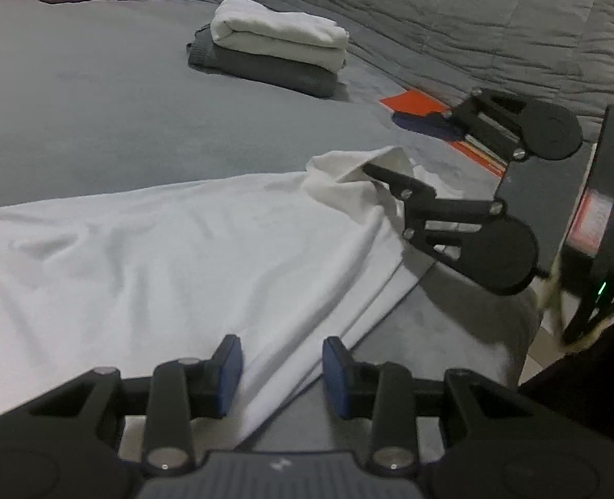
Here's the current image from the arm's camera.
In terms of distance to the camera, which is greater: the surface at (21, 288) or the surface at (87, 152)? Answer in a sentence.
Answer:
Looking at the surface at (21, 288) and the surface at (87, 152), the one further back is the surface at (87, 152).
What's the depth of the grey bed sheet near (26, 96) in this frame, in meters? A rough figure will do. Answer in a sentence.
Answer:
The grey bed sheet near (26, 96) lies at roughly 0.26 meters from the camera.
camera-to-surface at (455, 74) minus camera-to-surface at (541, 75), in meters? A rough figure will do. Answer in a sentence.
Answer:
From the camera, the surface at (455, 74) is more distant than the surface at (541, 75) by 0.09 meters.
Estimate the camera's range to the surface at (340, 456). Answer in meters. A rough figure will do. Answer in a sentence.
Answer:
The camera sees the surface at (340, 456) at a depth of 0.06 meters.
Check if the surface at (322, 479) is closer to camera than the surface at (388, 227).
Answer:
Yep
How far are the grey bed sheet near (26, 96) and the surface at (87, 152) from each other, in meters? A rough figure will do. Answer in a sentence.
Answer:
Between the grey bed sheet near (26, 96) and the surface at (87, 152), the distance is 0.13 meters.
